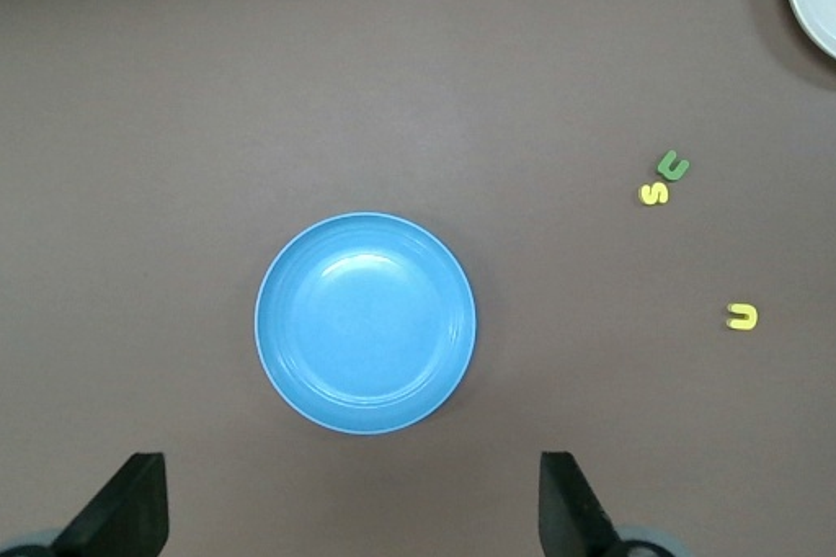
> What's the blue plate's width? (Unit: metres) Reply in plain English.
The real width of the blue plate is roughly 0.198 meters.
